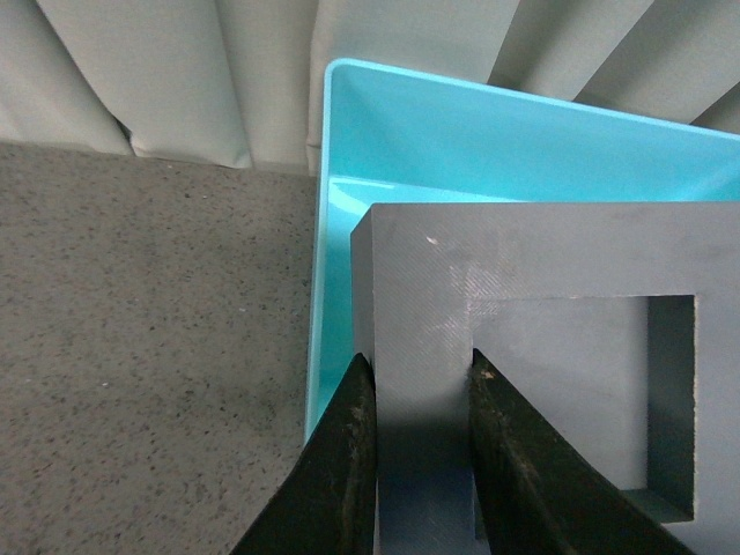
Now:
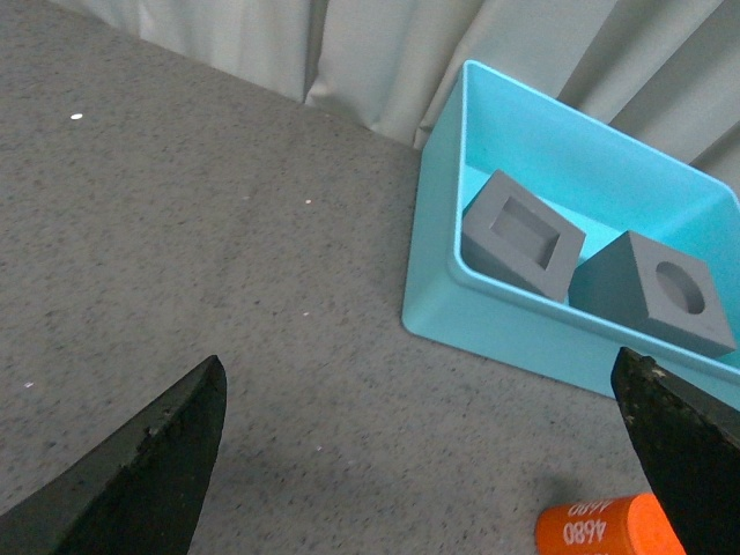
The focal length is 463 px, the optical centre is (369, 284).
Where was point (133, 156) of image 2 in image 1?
out of view
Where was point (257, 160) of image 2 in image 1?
[68, 285]
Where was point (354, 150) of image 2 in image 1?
[216, 214]
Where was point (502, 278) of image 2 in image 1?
hidden
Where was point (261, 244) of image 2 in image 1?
[87, 433]
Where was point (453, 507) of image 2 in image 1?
out of view
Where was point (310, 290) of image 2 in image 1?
[166, 485]
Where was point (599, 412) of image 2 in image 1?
hidden
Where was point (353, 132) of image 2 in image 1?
[212, 181]
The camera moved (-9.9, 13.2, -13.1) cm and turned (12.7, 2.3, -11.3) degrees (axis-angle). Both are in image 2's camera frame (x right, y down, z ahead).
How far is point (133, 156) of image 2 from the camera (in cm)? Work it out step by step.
In image 1: out of view, so can't triangulate
Depth ~ 35.5 cm
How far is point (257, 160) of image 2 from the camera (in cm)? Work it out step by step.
In image 1: (68, 285)
Lens distortion: small
Corrected for the turn = (68, 285) rotated by (-12.7, -2.3, 11.3) degrees = (33, 326)
Shift in x = 33 - 257 = -224 px
Pixels from centre = 33 - 369 = -336 px
Depth = (focal length * move right - pixels from centre * move ahead) / shift = (463 * (-9.9) - (-336) * (-13.1)) / (-224) = (-4583.7 - 4401.6) / (-224) = -8985.3 / (-224) = 40.1 cm
